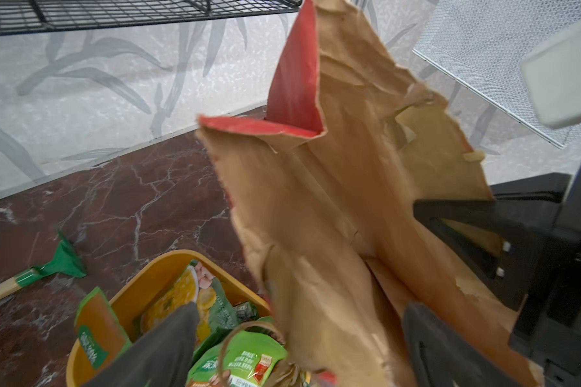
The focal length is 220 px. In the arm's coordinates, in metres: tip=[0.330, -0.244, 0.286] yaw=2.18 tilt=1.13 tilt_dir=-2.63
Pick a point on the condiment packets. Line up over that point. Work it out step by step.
Condiment packets: pixel (245, 358)
Spot straight below the gripper: (265, 348)
Error right in the image ≈ -0.021 m
Error up in the image ≈ -0.009 m
Image right, in the arm's axes = (cos(yaw), sin(yaw)) = (cos(2.18), sin(2.18)) = (-0.572, 0.820)
Image up, in the arm's axes = (-sin(yaw), cos(yaw)) = (-0.820, -0.572)
Move = error right · image right + error up · image up = -0.021 · (-0.572, 0.820) + (-0.009) · (-0.820, -0.572) = (0.019, -0.012) m
Target = tip + move = (0.330, -0.244) + (0.019, -0.012) = (0.349, -0.256) m
Distance to move = √(0.019² + (-0.012)²) = 0.022 m
Lined up before moving (within 0.02 m)? 0.022 ≥ 0.02, so no
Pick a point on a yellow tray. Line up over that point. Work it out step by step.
Yellow tray: pixel (149, 285)
Spot straight below the gripper: (265, 348)
Error right in the image ≈ -0.157 m
Error up in the image ≈ 0.067 m
Image right, in the arm's axes = (cos(yaw), sin(yaw)) = (cos(2.18), sin(2.18)) = (-0.572, 0.820)
Image up, in the arm's axes = (-sin(yaw), cos(yaw)) = (-0.820, -0.572)
Move = error right · image right + error up · image up = -0.157 · (-0.572, 0.820) + 0.067 · (-0.820, -0.572) = (0.035, -0.167) m
Target = tip + move = (0.330, -0.244) + (0.035, -0.167) = (0.365, -0.411) m
Distance to move = √(0.035² + (-0.167)²) = 0.171 m
Lined up before moving (within 0.02 m)? 0.171 ≥ 0.02, so no
